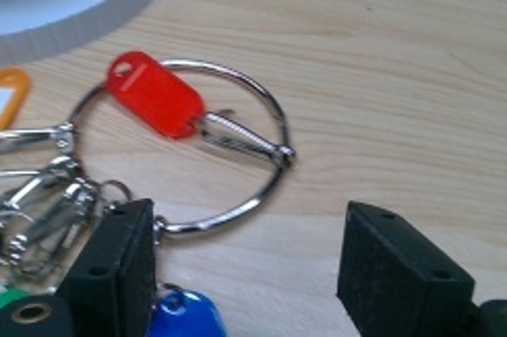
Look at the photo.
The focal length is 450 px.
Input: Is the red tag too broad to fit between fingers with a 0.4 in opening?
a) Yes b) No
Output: a) Yes
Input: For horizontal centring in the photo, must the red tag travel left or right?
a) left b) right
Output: b) right
